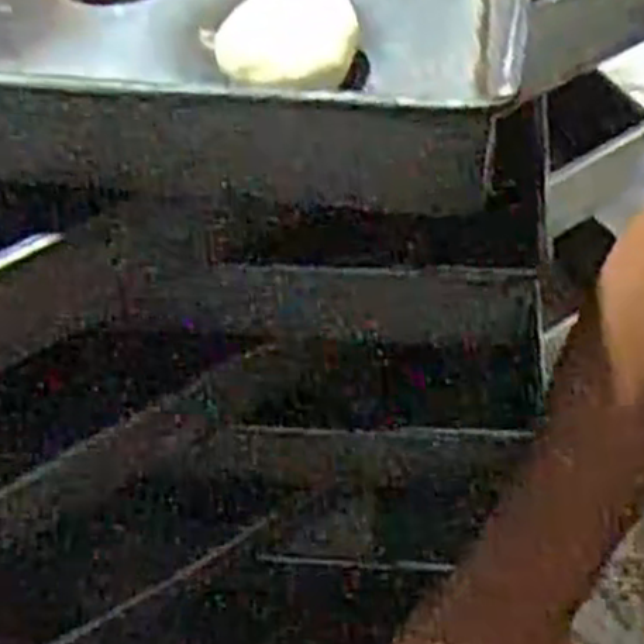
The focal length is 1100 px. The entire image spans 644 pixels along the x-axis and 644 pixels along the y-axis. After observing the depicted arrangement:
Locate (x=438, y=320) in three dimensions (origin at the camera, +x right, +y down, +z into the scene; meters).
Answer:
(0.053, -0.001, 0.503)

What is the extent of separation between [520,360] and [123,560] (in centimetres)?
22.0

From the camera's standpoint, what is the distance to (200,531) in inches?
21.96

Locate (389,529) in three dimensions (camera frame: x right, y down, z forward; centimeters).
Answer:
(3.3, 10.1, 55.6)

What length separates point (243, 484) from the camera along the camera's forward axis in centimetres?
54.7

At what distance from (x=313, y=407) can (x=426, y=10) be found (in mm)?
193

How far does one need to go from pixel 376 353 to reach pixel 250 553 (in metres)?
0.13

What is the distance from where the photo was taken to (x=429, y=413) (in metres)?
0.53

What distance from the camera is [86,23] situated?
469mm

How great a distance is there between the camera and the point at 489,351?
0.51 m

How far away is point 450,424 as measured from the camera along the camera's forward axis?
535 mm

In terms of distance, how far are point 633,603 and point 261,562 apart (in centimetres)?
24.3

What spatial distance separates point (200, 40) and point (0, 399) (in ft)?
0.59

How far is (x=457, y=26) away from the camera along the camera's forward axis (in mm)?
459

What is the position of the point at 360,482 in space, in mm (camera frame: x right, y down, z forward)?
(18, 77, 548)

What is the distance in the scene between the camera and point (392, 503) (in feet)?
1.81

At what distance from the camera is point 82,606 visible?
0.56 metres

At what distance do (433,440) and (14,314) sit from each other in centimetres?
20.7
